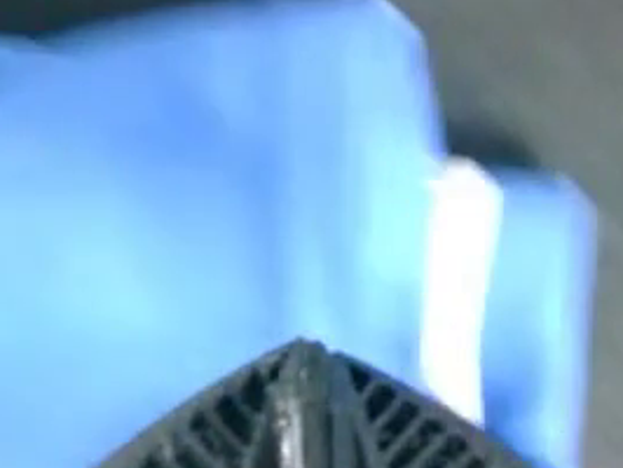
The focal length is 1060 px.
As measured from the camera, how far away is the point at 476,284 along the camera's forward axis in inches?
7.29

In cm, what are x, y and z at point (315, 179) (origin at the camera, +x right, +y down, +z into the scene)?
(0.1, -1.0, 18.5)

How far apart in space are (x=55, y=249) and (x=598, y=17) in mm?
105

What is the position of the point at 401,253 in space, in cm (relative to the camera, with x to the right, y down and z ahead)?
(1.6, 0.3, 18.4)

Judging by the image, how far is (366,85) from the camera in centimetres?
18.3

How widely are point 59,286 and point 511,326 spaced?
0.261 ft

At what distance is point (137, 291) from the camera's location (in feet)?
0.617

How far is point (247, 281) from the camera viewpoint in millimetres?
188

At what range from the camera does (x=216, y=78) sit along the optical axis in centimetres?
18.4

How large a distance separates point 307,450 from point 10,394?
0.277 feet

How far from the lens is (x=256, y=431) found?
115 mm

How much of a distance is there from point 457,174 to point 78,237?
0.220 feet

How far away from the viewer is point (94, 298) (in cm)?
18.8

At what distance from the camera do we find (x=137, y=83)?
18.4 cm

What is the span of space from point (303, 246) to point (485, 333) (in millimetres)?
36

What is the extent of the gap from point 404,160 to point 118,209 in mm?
50

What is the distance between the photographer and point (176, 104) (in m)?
0.185

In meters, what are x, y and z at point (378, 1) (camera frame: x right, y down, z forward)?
(0.012, -0.042, 0.189)
